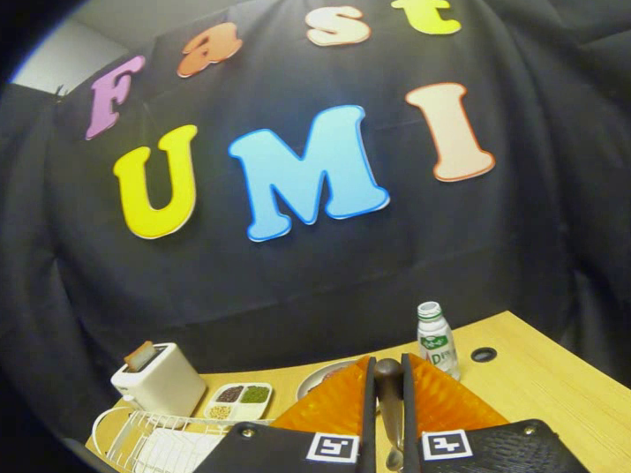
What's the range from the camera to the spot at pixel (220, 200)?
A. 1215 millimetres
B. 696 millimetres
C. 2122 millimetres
B
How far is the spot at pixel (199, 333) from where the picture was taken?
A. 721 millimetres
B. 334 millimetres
A
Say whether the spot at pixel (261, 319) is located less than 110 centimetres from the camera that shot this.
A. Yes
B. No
A
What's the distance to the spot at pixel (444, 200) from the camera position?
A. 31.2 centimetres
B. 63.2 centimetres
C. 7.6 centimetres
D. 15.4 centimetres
B
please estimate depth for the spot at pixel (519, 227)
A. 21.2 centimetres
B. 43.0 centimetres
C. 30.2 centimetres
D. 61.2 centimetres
D
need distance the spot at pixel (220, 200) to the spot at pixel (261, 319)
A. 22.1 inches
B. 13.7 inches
B
